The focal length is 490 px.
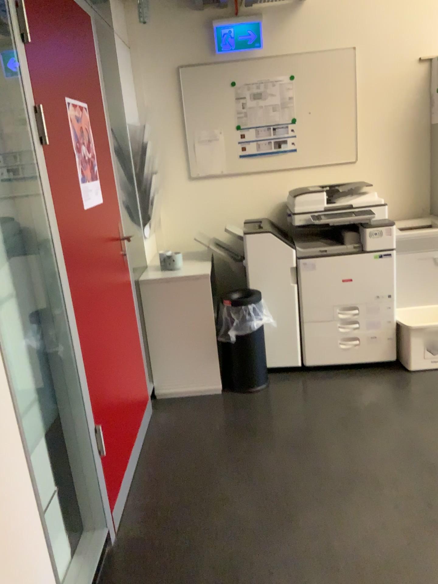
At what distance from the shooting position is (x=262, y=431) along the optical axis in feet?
8.40

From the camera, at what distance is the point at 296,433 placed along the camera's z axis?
8.23 ft

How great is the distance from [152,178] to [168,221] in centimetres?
33

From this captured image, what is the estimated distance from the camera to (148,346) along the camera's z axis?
2.95m

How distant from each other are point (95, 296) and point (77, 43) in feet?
3.48

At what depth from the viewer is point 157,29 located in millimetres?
3320

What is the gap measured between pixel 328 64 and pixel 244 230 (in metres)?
1.26

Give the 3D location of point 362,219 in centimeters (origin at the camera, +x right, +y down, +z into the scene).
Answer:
(91, -42, 307)

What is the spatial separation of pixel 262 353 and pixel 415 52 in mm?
2285

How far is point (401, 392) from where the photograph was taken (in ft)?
9.25

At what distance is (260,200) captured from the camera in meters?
3.57

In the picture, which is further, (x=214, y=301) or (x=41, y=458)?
(x=214, y=301)

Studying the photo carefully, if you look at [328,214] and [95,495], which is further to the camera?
[328,214]

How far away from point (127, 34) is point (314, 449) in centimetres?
274

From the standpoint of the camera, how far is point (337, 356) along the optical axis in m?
3.15

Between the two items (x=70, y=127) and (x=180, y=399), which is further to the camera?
(x=180, y=399)

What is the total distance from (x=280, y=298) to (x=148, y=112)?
63.4 inches

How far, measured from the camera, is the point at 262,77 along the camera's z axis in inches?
132

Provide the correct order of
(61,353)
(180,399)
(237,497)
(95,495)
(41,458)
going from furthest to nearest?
(180,399) → (237,497) → (95,495) → (61,353) → (41,458)

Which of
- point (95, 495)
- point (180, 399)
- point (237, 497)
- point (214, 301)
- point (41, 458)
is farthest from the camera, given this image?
point (214, 301)

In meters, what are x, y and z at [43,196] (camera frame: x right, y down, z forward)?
(-0.55, -0.28, 1.54)

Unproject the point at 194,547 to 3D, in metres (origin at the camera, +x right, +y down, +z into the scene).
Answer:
(-0.09, 0.99, 1.85)

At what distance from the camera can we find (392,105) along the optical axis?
11.1ft
